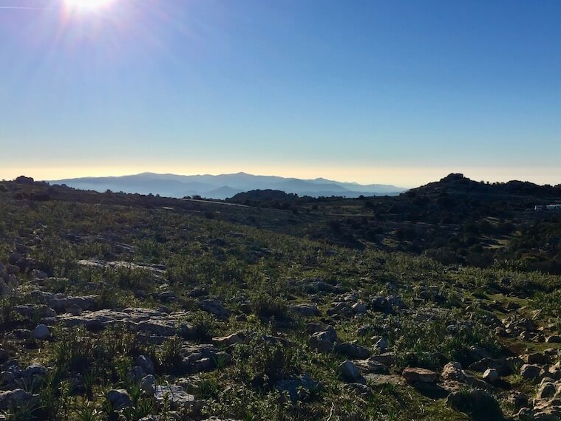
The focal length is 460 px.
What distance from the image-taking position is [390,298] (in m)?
12.5

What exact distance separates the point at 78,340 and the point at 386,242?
29849 mm

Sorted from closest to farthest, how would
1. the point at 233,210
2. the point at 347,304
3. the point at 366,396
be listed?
the point at 366,396 → the point at 347,304 → the point at 233,210

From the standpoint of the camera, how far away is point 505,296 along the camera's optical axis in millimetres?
15333

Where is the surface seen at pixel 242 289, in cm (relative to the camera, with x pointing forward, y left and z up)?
(1287, 102, -218)

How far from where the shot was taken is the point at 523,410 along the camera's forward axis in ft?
20.9

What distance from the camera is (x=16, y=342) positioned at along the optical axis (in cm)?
725

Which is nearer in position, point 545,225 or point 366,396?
point 366,396

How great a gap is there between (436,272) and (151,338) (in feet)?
46.7

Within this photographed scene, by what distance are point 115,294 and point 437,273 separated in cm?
1299

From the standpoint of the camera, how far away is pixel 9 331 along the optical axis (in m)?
7.64

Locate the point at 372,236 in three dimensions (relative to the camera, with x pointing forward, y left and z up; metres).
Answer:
(36.29, -7.35, -2.10)

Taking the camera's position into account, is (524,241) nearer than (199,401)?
No

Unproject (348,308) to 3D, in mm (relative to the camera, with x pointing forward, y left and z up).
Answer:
(11550, -1722, -2472)

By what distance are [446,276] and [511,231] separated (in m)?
26.4

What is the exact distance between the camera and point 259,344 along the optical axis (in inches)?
305

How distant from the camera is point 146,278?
12428 mm

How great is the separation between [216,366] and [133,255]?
9372 millimetres

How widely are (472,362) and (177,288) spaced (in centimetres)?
729

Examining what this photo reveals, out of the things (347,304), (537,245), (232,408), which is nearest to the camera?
(232,408)

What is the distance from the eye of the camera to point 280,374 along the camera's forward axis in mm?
6787

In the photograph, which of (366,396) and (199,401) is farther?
(366,396)

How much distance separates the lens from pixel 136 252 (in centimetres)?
1647
